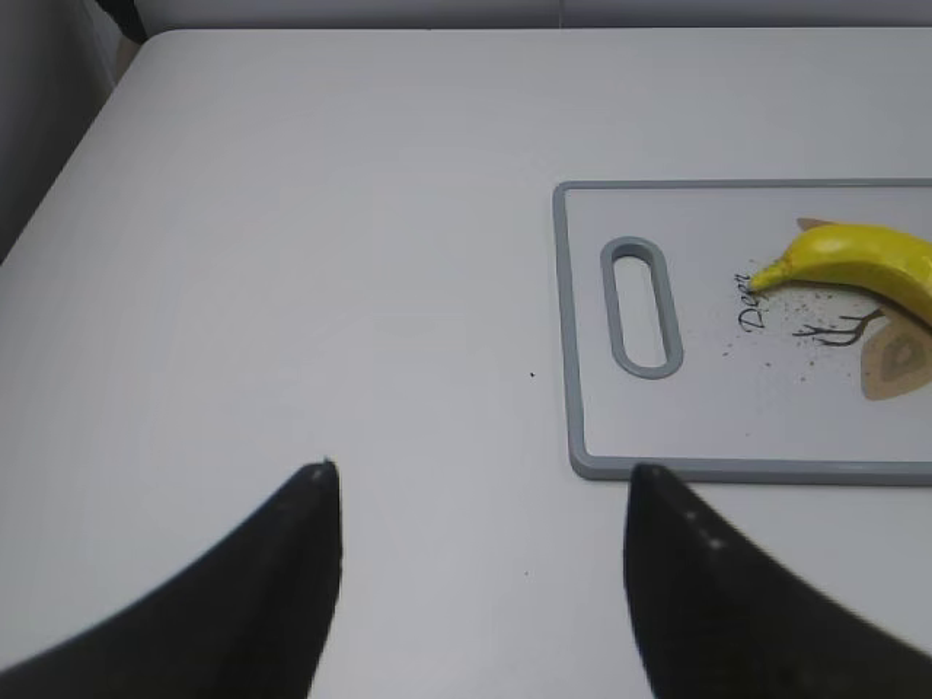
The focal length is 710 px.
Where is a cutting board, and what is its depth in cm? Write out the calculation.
Location: (749, 396)
Edges: (562, 332), (877, 332)
Apparent span = 877 - 562 = 315 px
Real span ~ 17.9 cm
Distance from the camera = focal length * real span / apparent span = 710 * 17.9 / 315 = 40.3 cm
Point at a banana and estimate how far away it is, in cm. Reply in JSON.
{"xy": [884, 261], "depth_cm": 41.1}
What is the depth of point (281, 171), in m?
0.532
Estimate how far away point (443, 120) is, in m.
0.567
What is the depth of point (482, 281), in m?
0.456
